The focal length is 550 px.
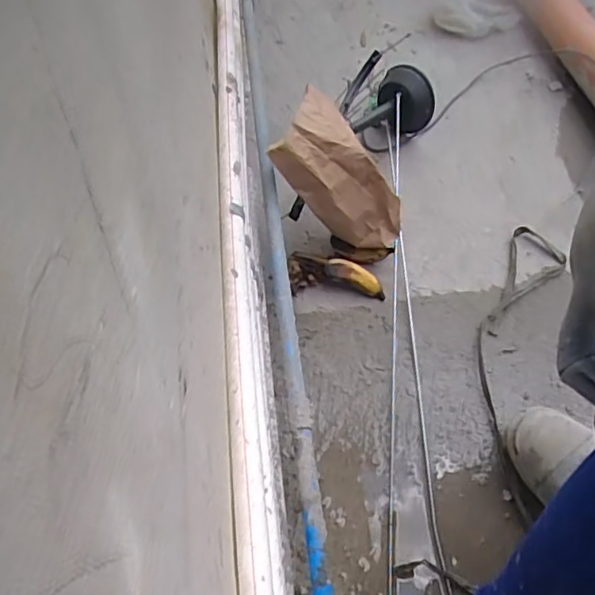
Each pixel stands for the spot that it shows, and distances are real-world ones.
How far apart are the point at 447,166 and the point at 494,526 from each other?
0.627 meters

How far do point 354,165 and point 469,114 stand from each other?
1.488 ft

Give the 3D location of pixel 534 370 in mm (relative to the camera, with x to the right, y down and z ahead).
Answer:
(336, 104, 785)

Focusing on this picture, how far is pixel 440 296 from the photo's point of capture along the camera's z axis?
0.864 metres

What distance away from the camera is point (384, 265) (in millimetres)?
898

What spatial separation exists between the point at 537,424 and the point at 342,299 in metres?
0.332

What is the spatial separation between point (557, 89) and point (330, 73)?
18.38 inches

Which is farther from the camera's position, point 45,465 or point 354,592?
point 354,592

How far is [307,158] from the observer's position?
2.419ft

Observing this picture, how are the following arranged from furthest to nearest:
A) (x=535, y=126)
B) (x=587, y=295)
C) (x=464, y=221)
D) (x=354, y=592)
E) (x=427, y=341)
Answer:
(x=535, y=126), (x=464, y=221), (x=427, y=341), (x=354, y=592), (x=587, y=295)

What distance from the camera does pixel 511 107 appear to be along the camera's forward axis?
111.4cm

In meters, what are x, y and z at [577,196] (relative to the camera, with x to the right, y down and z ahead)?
(0.488, -0.174, 0.978)

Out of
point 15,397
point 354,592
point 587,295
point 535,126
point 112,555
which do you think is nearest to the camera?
point 15,397

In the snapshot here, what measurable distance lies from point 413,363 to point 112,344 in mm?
660

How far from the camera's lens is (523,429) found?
0.663m

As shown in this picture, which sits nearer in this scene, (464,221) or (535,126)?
(464,221)

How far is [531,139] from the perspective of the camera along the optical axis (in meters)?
1.069

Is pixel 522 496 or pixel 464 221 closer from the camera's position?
pixel 522 496

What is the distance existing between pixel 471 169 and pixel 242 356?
68.6 cm

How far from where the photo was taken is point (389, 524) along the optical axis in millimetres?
673

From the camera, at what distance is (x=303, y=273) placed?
0.857m

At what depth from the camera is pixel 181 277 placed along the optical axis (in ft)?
1.163

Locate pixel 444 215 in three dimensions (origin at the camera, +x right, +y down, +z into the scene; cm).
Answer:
(25.2, -14.0, 95.6)
